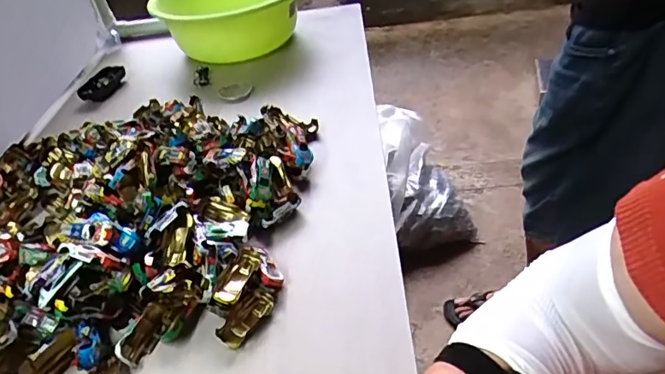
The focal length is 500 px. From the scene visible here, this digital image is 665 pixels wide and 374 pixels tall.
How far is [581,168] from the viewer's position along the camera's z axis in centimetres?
98.0

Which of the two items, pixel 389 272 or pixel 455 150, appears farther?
pixel 455 150

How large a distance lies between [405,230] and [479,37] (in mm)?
1507

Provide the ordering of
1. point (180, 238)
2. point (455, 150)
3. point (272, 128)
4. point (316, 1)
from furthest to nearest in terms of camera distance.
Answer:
point (316, 1) → point (455, 150) → point (272, 128) → point (180, 238)

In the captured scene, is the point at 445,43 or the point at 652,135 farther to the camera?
the point at 445,43

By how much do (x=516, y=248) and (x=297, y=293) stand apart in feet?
3.696

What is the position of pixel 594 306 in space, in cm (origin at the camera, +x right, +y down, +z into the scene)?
(16.3, 7.4, 31.6)

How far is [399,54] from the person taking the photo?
87.21 inches

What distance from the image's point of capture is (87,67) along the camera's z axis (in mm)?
1008

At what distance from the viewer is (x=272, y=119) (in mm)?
674

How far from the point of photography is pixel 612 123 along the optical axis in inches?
36.74

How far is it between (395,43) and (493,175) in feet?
2.666

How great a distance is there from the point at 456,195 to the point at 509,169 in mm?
409

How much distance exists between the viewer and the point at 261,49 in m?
0.910

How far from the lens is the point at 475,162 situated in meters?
1.842

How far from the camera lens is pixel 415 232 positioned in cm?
144.1

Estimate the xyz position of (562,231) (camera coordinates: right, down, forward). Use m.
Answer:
(0.482, 0.094, 1.061)

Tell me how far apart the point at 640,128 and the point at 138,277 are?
846mm

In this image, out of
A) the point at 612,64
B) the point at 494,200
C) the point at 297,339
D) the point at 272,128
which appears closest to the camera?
the point at 297,339

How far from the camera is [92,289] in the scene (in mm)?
488

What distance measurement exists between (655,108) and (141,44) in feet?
3.193

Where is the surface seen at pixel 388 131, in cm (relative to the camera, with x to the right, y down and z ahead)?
(16.0, -16.1, 143.4)

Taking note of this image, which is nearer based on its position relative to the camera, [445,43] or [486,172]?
[486,172]
